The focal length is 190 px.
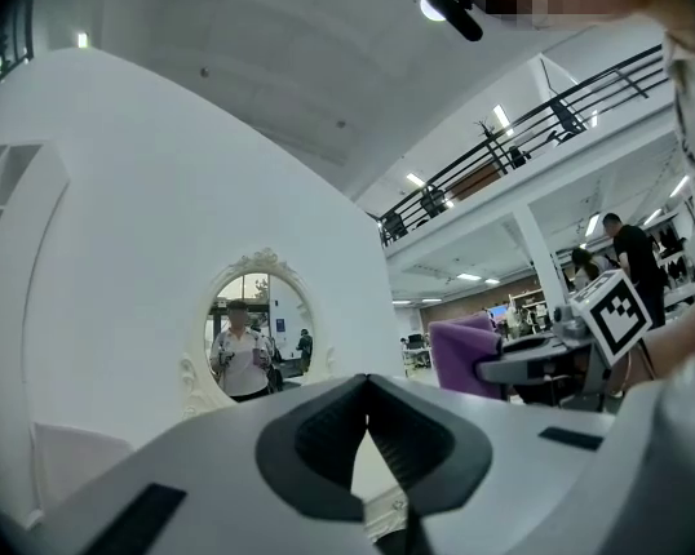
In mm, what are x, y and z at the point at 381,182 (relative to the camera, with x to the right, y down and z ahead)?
(852, -2440, 4635)

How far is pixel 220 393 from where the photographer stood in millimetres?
563

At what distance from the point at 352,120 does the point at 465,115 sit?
91.24 inches

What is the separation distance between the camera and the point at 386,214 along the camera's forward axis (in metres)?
3.975

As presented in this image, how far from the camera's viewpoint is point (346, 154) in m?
4.193

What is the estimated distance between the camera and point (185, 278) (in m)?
0.626

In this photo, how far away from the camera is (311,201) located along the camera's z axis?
44.22 inches

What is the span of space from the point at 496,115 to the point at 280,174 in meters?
4.460

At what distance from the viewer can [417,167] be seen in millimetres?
4078

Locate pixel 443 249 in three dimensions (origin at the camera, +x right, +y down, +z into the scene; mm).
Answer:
(1625, -475, 3047)

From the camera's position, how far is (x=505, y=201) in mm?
1949

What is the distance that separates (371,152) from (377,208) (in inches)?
68.82

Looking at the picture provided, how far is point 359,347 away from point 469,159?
3617 mm

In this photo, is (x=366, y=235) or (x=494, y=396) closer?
(x=494, y=396)

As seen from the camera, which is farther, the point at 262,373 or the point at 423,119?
the point at 423,119

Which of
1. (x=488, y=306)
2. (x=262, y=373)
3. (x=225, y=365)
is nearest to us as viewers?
(x=225, y=365)

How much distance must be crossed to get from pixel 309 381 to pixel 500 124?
5.186 meters

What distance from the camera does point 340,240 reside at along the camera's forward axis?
3.766ft

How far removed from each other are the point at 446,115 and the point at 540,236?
117.28 inches

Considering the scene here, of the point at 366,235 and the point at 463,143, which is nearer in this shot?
the point at 366,235

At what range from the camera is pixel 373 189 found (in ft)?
15.929

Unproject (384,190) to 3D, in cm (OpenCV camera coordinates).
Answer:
(95.6, -232.6, 484.8)

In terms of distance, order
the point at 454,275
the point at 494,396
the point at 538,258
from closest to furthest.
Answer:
the point at 494,396 → the point at 538,258 → the point at 454,275
